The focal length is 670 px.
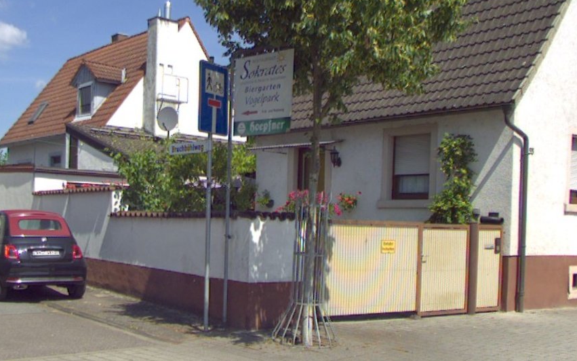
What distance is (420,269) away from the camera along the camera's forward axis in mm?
11258

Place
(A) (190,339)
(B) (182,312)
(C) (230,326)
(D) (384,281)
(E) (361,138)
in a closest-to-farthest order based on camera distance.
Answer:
(A) (190,339), (C) (230,326), (B) (182,312), (D) (384,281), (E) (361,138)

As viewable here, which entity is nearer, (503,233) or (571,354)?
(571,354)

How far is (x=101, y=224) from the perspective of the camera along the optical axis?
1267cm

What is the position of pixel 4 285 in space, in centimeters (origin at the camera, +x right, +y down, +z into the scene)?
(-463, 163, 1036)

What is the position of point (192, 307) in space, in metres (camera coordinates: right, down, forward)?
(-1.45, 1.84, 10.03)

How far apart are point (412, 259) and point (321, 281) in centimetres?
189

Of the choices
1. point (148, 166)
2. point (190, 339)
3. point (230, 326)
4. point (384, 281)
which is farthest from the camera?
point (148, 166)

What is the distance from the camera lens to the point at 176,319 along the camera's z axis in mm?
9395

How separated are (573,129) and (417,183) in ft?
9.48

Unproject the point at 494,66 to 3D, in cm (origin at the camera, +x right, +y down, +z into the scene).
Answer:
(368, -197, 1338)

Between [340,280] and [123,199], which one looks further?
[123,199]

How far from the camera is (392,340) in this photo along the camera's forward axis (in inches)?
342

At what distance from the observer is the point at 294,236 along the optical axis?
917 centimetres

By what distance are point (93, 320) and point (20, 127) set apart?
22948mm

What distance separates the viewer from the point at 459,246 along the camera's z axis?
38.8 ft

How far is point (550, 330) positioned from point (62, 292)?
26.2 ft

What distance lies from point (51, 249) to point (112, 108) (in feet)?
46.2

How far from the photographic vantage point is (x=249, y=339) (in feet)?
26.6

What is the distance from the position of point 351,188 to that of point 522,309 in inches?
161

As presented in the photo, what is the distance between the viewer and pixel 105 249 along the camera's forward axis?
1249 centimetres

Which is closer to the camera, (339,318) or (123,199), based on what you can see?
(339,318)

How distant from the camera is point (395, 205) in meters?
14.1
